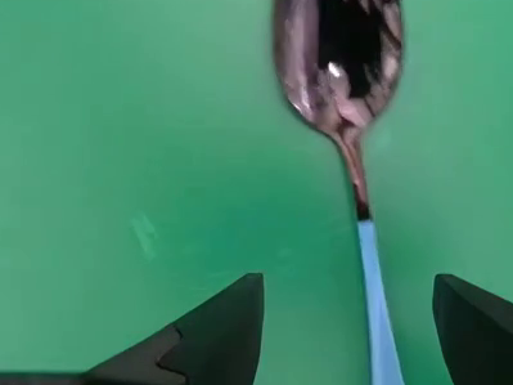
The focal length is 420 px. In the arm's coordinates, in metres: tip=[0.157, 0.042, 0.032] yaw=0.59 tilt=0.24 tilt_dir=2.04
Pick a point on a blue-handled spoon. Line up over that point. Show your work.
Blue-handled spoon: at (340, 70)
Spot straight below the gripper: (336, 253)
Offset right in the picture: about 0.000 m
Offset up in the picture: about 0.061 m
Picture right, in the arm's axes = (cos(yaw), sin(yaw)) = (cos(0.59), sin(0.59)) = (0.831, 0.556)
Picture up, in the arm's axes = (-sin(yaw), cos(yaw)) = (-0.556, 0.831)
Move = offset right * picture right + offset up * picture up = 0.000 * (0.831, 0.556) + 0.061 * (-0.556, 0.831) = (-0.034, 0.051) m
Target = tip + move = (0.157, 0.042) + (-0.034, 0.051) = (0.123, 0.093) m
Length of the move = sqrt((-0.034)^2 + 0.051^2) = 0.061 m
Lined up to begin with (within 0.02 m)? 0.061 >= 0.02, so no
